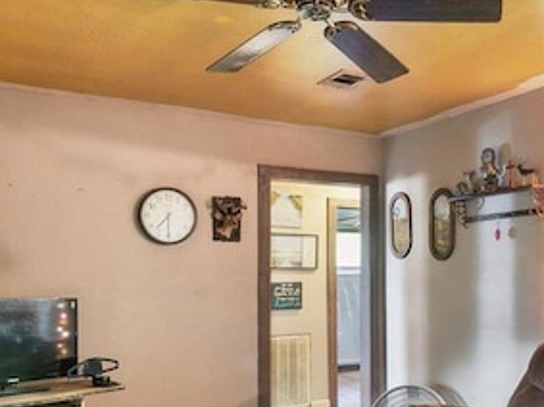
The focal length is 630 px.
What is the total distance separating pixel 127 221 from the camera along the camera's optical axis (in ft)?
14.1

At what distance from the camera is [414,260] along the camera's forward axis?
4.59 m

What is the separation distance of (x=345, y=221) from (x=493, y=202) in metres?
4.80

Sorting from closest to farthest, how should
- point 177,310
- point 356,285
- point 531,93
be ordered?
1. point 531,93
2. point 177,310
3. point 356,285

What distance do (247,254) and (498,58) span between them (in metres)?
2.23

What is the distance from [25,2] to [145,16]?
0.45 metres

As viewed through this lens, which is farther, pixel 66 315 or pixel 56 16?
pixel 66 315

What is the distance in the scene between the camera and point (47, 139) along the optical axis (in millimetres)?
4184

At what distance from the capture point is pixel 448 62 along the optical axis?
3.29 m

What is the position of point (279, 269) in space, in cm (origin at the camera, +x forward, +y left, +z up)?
(617, -9, -65)

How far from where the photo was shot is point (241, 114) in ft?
15.1

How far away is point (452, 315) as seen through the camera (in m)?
4.11

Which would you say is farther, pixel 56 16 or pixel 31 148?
pixel 31 148

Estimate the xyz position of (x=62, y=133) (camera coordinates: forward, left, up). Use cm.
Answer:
(422, 123, 40)

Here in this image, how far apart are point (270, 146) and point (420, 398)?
83.6 inches

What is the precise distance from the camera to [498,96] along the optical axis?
12.7 ft

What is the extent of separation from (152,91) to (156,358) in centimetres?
169

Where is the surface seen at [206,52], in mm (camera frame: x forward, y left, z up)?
(3359, 297, 734)

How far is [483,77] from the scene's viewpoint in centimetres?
353

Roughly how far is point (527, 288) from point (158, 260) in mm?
2388

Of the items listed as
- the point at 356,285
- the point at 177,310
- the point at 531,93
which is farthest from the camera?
the point at 356,285

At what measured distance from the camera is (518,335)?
3525 millimetres

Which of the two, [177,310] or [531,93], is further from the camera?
[177,310]
